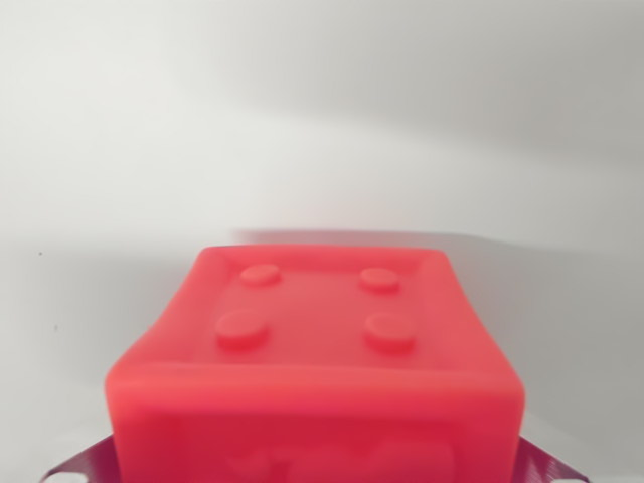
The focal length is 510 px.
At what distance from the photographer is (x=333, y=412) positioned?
0.229 ft

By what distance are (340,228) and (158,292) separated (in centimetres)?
4.9

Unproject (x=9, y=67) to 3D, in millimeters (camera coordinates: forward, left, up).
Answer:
(114, 71, 39)

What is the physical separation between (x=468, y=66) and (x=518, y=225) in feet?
0.130

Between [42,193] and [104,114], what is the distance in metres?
0.025

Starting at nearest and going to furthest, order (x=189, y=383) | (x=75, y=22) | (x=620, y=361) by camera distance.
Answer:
(x=189, y=383) → (x=75, y=22) → (x=620, y=361)

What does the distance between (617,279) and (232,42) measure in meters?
0.108

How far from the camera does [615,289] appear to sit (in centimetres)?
12.9

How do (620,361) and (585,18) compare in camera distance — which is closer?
(585,18)

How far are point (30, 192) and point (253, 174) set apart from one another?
53mm

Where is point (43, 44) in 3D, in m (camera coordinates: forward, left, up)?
(0.112, 0.063, 0.044)

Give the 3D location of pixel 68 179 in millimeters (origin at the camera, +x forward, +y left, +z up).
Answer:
(121, 61, 15)

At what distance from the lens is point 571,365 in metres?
0.135

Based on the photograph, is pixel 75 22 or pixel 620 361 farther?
pixel 620 361

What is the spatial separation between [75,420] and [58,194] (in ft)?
0.204

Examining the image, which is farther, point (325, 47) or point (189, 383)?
point (325, 47)

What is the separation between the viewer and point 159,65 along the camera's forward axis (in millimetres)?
114

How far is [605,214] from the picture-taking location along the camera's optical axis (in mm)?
124

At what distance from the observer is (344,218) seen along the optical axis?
12.4cm

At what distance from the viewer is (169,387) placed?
0.228 feet

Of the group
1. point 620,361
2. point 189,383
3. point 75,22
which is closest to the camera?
point 189,383

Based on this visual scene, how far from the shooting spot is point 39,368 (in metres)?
0.135

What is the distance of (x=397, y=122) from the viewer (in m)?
0.117
